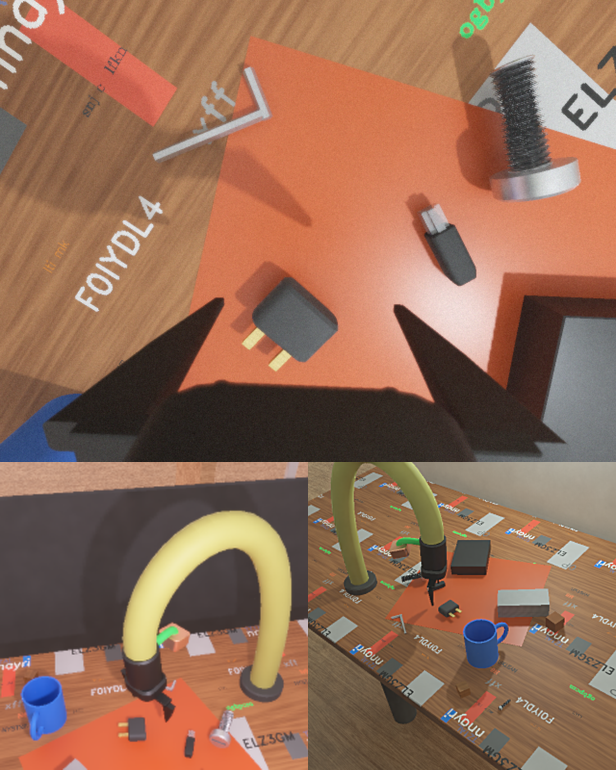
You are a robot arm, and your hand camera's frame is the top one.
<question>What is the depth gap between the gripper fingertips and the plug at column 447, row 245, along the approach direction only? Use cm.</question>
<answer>4.3 centimetres</answer>
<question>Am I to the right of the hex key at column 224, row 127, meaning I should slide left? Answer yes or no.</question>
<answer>yes</answer>
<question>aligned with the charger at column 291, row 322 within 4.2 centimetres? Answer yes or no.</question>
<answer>yes</answer>
